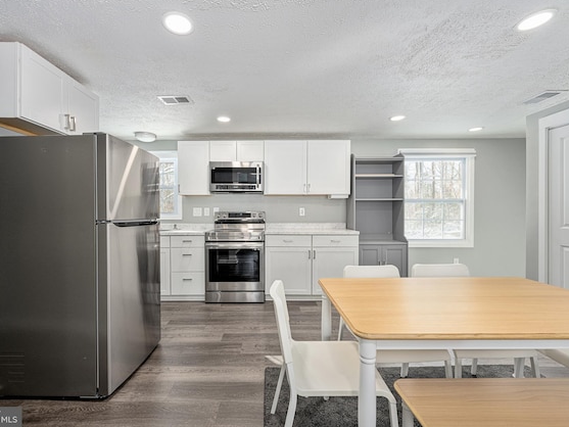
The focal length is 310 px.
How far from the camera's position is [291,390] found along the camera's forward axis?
137 cm

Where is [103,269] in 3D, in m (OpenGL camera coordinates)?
(-1.13, -0.35, -1.94)

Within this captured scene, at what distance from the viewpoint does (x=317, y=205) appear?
475 cm

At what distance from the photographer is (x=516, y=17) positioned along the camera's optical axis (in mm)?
1790

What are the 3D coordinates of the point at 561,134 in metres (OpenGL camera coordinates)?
(2.82, 0.81, -3.26)

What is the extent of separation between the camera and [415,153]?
4.73 metres

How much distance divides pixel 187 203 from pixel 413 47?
3614mm

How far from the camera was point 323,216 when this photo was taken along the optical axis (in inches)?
187

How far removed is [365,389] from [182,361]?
1821 millimetres

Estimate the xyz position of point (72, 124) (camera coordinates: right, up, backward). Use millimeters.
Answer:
(-1633, 687, -2370)

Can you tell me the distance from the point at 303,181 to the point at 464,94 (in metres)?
2.11

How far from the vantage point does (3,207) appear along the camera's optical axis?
193cm

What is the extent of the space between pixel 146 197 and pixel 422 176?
13.2 feet

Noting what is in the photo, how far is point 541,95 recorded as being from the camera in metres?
3.03

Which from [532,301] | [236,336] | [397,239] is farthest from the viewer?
[397,239]

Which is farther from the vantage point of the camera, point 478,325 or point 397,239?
point 397,239

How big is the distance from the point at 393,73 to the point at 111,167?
2.21 m

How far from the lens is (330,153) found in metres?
4.37

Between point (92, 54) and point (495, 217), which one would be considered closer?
point (92, 54)

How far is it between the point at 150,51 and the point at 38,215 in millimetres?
1295

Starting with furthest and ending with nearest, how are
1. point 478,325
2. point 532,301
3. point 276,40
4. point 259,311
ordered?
point 259,311 → point 276,40 → point 532,301 → point 478,325

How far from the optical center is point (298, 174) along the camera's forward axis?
4.38 metres

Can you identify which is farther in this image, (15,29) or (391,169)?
(391,169)
